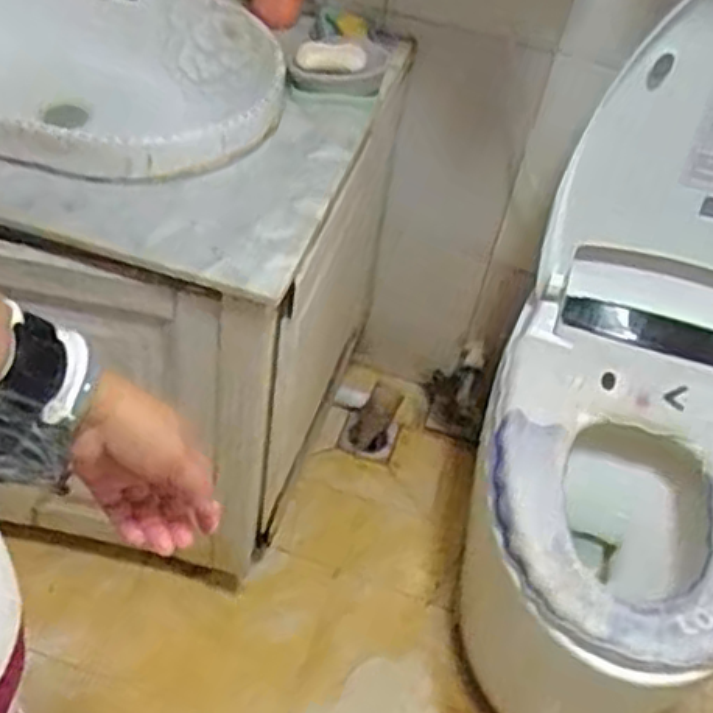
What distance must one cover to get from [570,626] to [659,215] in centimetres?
60.0

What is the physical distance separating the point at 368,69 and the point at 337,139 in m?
0.100

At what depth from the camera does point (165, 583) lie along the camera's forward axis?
1.533 meters

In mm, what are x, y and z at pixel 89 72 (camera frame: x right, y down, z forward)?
(-381, -405, 1302)

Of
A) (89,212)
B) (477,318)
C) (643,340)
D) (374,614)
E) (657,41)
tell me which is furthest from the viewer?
(477,318)

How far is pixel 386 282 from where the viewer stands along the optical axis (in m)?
1.792

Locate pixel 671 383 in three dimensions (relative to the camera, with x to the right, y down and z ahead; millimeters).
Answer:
(431, 36, 1311)

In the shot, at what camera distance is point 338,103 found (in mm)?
1221

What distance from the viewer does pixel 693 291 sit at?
1358 millimetres

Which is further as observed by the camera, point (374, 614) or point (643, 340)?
point (374, 614)

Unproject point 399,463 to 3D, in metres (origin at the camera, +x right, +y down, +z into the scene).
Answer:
(0.075, 0.189, 1.686)

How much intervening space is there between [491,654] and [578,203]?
718 mm

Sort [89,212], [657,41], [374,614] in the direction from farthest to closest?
[374,614]
[657,41]
[89,212]

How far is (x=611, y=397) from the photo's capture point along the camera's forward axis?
1322 mm

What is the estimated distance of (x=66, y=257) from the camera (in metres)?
1.042

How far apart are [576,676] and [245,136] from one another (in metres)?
0.958

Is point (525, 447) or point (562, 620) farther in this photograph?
point (525, 447)

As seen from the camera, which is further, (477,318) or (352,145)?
(477,318)

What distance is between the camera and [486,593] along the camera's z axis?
1.543 metres

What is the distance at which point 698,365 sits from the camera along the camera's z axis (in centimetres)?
132.2

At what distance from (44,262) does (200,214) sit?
19.5 centimetres

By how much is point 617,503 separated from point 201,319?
72.9cm

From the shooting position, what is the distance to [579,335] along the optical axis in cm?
132.0
